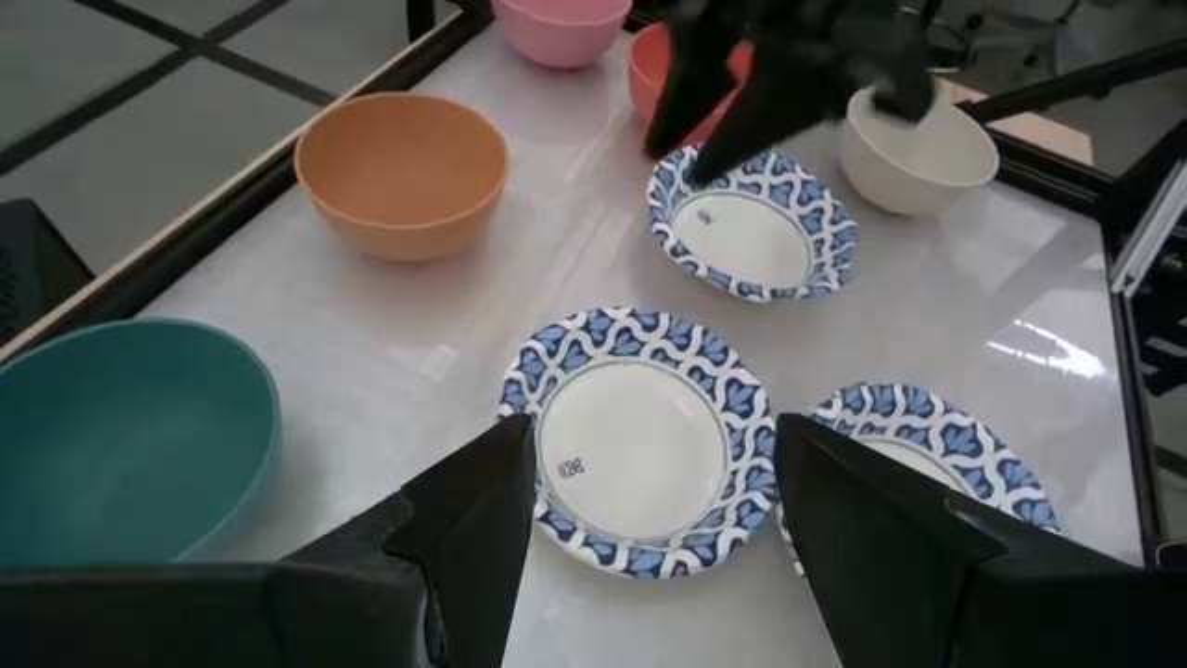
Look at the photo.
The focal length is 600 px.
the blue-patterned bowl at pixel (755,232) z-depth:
22.4 in
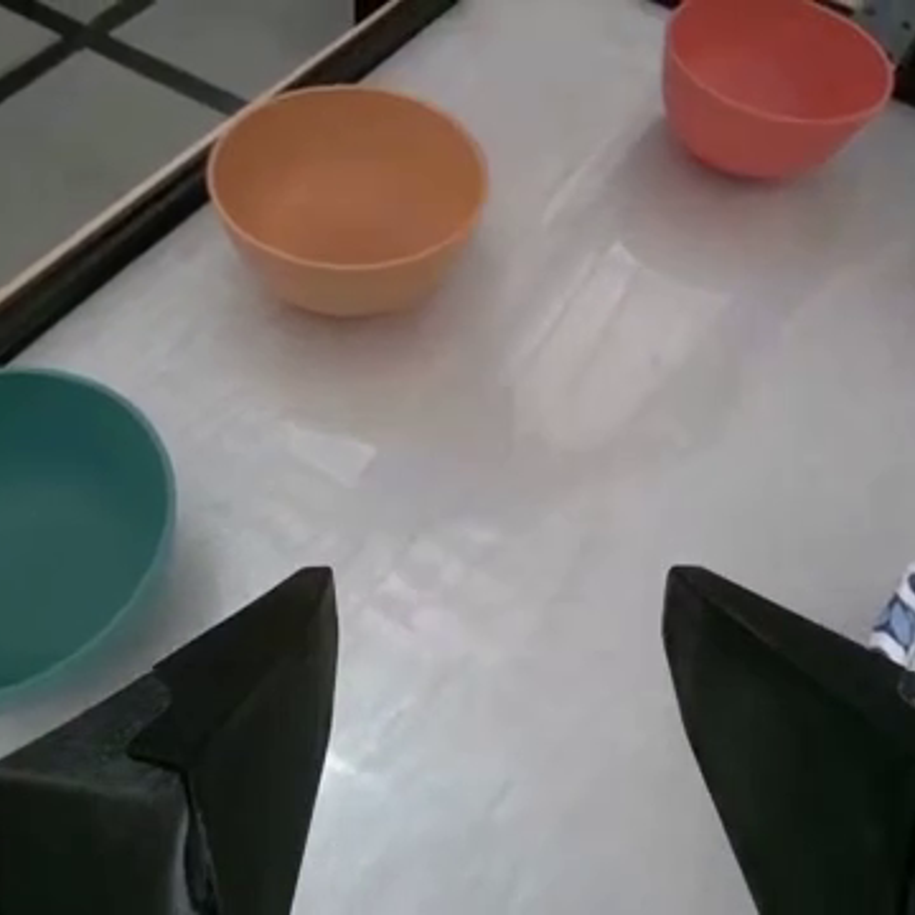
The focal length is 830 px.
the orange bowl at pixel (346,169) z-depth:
20.1 in
